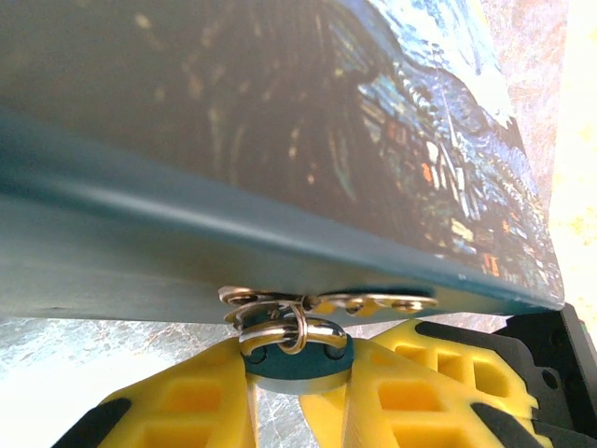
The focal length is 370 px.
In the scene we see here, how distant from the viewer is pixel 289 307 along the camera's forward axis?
0.241ft

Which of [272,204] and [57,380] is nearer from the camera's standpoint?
[272,204]

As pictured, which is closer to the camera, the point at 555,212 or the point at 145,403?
the point at 145,403

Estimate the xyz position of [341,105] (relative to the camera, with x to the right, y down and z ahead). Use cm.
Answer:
(0.7, -1.9, 5.7)

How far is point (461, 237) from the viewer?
72 mm

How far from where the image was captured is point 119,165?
0.034m

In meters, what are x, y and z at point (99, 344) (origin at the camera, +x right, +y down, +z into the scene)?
(-0.068, 0.042, 0.127)

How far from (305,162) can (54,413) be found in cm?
12.8

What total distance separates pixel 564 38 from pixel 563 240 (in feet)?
0.977

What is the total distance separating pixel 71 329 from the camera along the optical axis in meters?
0.120

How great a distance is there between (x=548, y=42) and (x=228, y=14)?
545 millimetres

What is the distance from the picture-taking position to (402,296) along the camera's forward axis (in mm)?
68

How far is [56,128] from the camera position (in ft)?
0.103

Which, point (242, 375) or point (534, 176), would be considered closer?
point (242, 375)

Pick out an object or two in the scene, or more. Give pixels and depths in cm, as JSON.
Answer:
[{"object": "box", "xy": [281, 140], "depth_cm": 4.7}]

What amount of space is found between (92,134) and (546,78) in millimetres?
565

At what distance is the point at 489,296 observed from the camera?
79mm

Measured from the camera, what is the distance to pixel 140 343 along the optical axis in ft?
0.448
